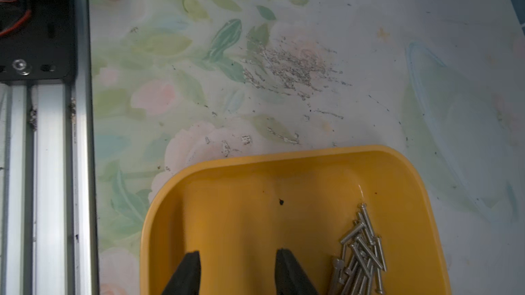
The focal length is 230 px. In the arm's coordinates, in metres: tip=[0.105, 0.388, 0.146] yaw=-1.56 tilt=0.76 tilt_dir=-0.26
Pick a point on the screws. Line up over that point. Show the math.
Screws: pixel (358, 263)
Going straight down, the gripper lands at: (199, 224)
Error right in the picture ≈ 0.173 m
Error up in the picture ≈ -0.040 m
Picture right, in the arm's axes = (cos(yaw), sin(yaw)) = (cos(-1.56), sin(-1.56)) = (0.011, -1.000)
Picture up, in the arm's axes = (-sin(yaw), cos(yaw)) = (1.000, 0.011)
Move = error right × picture right + error up × picture up = 0.173 × (0.011, -1.000) + (-0.040) × (1.000, 0.011) = (-0.038, -0.173) m
Target = tip + move = (0.105, 0.388) + (-0.038, -0.173) = (0.067, 0.215) m
Distance to move = √((-0.038)² + (-0.173)²) = 0.177 m
Lined up before the move (within 0.02 m)? 0.177 ≥ 0.02, so no
